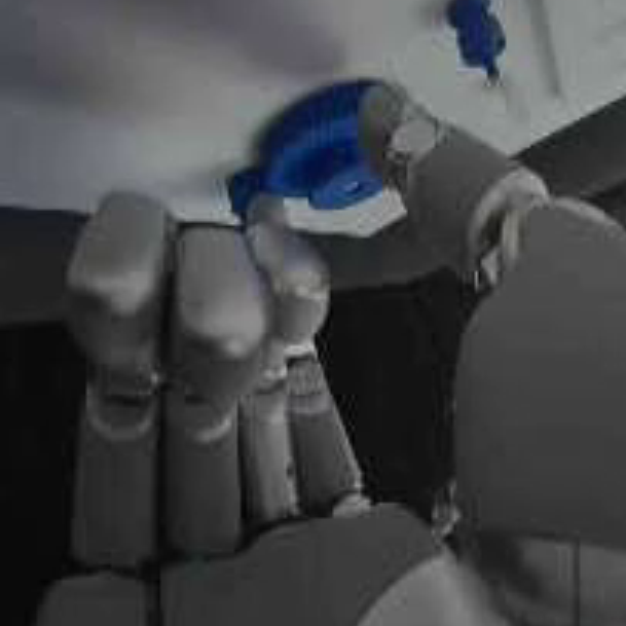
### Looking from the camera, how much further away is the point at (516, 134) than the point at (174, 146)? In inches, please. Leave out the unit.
3.1

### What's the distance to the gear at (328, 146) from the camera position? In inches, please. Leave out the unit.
5.4

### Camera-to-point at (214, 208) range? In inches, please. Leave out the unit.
7.3

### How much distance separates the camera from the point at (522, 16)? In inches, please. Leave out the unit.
4.4

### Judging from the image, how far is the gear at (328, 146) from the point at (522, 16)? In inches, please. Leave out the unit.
3.0

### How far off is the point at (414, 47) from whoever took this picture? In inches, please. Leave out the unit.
4.6

